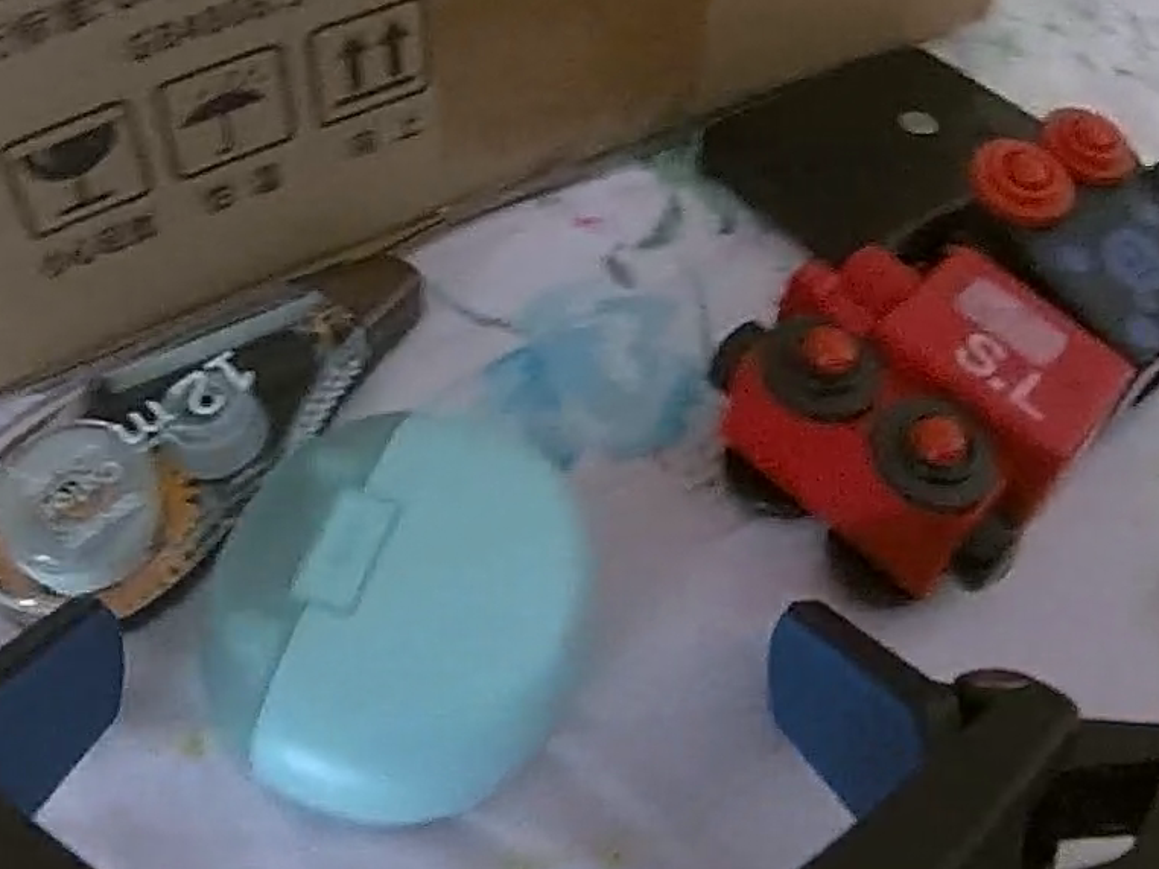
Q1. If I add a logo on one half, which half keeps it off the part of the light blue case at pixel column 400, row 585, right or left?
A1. right

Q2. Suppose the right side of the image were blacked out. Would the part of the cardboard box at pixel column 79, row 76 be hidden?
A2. no

